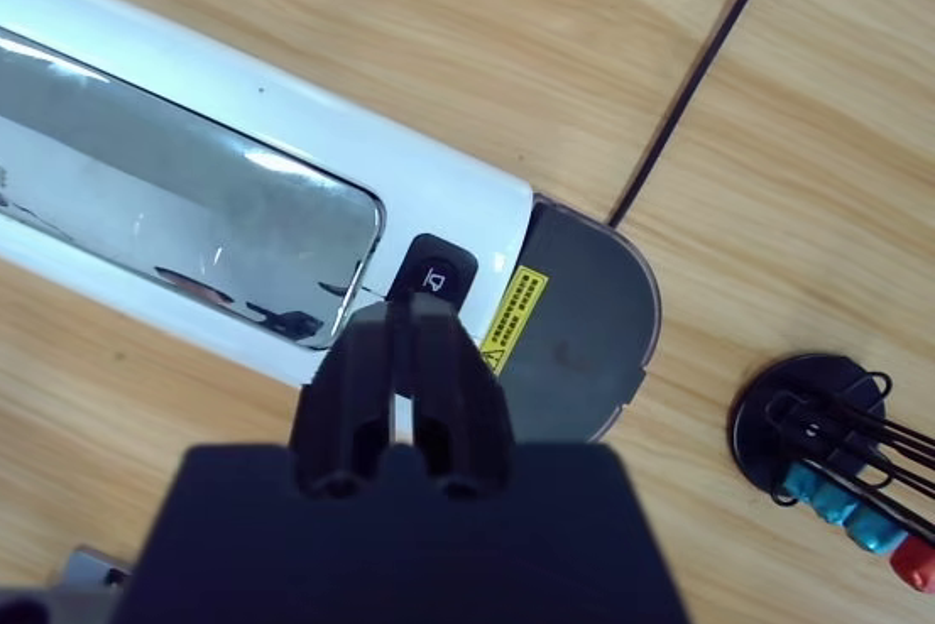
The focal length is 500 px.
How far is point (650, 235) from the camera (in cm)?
34.9
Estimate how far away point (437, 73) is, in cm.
33.8
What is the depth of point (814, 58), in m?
0.32
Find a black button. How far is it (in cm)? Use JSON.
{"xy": [437, 268], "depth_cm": 14.1}
